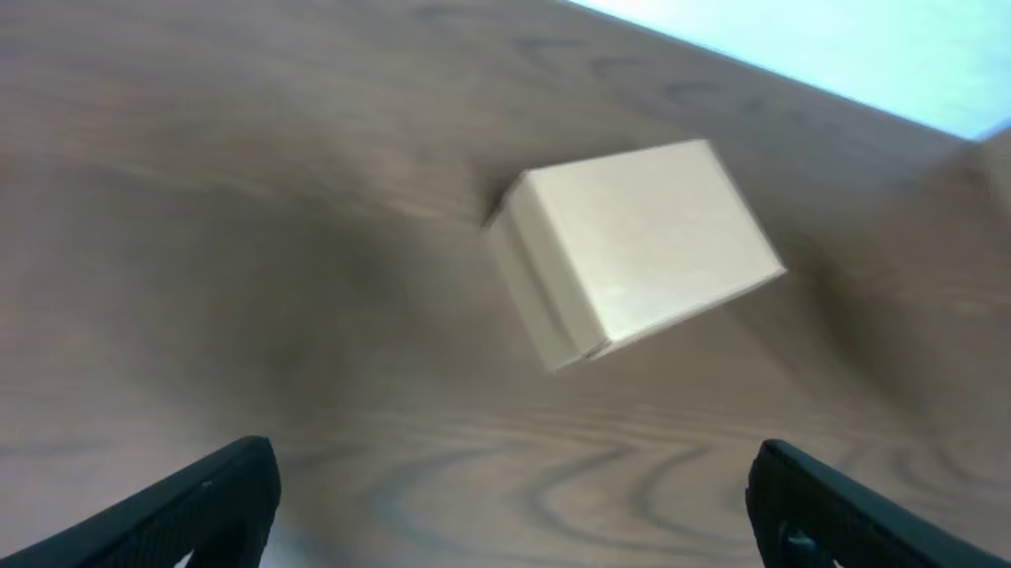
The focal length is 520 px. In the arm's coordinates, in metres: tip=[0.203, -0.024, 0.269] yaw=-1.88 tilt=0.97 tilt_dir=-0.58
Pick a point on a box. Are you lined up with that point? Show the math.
Box: pixel (626, 242)
Going straight down, the gripper lands at: (343, 514)
Error right in the image ≈ 0.158 m
Error up in the image ≈ 0.181 m
Image right, in the arm's axes = (cos(yaw), sin(yaw)) = (cos(-1.88), sin(-1.88)) = (-0.304, -0.953)
Image up, in the arm's axes = (-sin(yaw), cos(yaw)) = (0.953, -0.304)
Move = error right × image right + error up × image up = 0.158 × (-0.304, -0.953) + 0.181 × (0.953, -0.304) = (0.124, -0.206) m
Goal = tip + move = (0.203, -0.024) + (0.124, -0.206) = (0.327, -0.230) m
Length of the move = √(0.124² + (-0.206)²) = 0.240 m
Lined up (within 0.02 m)? 0.240 ≥ 0.02, so no
